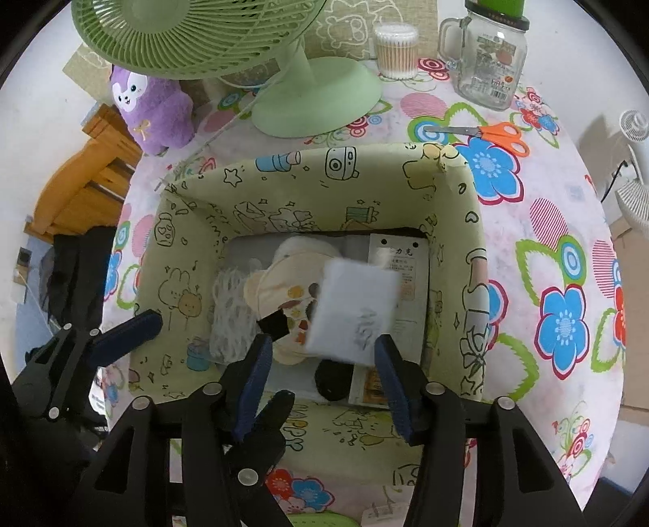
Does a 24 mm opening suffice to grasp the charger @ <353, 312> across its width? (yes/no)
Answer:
no
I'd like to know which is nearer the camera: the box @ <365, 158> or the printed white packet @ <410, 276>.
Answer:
The box is closer.
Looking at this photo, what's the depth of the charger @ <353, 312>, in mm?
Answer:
Depth: 133 mm.
